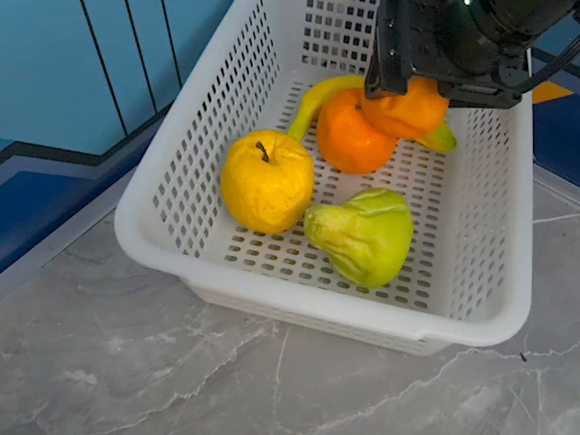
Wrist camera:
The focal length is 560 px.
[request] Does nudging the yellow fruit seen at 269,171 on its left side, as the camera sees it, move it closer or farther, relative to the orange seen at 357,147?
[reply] closer
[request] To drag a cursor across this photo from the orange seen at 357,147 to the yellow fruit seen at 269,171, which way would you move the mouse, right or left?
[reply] left
